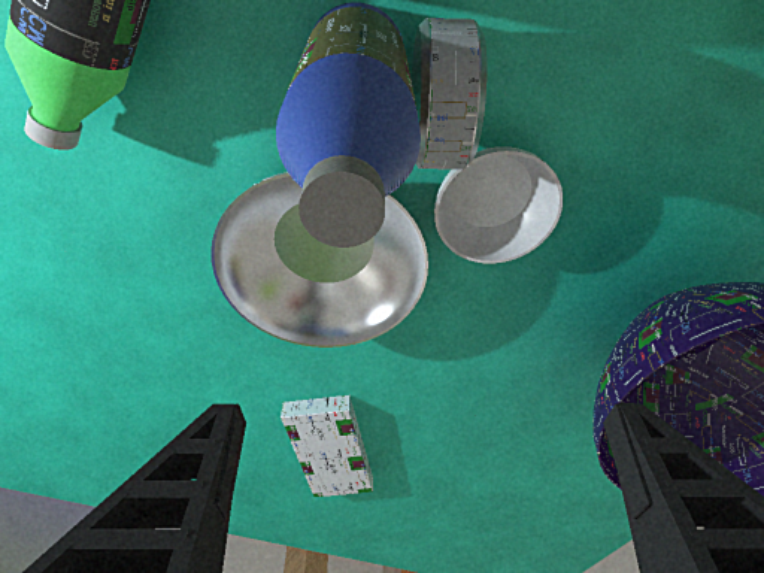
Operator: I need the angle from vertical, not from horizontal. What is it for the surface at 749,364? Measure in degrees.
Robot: 41
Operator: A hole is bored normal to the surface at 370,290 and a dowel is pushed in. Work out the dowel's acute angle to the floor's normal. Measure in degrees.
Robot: 34
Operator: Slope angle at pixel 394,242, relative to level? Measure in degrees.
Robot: 35
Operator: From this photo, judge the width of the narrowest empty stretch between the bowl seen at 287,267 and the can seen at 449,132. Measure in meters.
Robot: 0.03
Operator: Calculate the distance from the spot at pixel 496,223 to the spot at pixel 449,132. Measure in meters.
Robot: 0.15
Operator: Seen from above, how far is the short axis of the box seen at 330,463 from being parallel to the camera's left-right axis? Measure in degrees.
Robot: 7
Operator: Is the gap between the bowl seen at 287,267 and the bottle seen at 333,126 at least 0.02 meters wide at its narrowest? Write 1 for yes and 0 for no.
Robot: 1
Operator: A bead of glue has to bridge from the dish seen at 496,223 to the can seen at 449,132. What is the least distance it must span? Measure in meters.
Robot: 0.01
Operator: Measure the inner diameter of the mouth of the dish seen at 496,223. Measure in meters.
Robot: 0.09
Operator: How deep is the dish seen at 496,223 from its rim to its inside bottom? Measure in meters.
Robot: 0.03
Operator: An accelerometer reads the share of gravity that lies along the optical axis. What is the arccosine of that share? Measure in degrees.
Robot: 38
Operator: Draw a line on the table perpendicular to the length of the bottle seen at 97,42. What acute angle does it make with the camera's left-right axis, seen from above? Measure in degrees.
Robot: 32
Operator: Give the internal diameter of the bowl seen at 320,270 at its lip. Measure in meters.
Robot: 0.16
